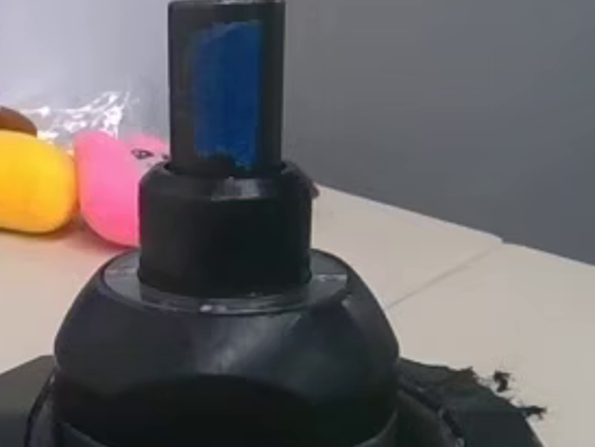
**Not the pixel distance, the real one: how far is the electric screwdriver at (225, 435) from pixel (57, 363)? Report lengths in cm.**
1.9 cm

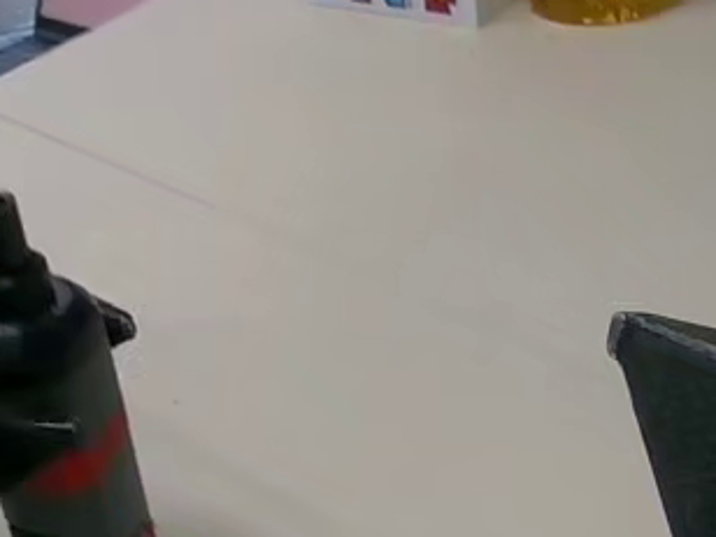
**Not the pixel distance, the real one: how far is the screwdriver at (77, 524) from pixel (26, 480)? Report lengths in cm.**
1.8 cm

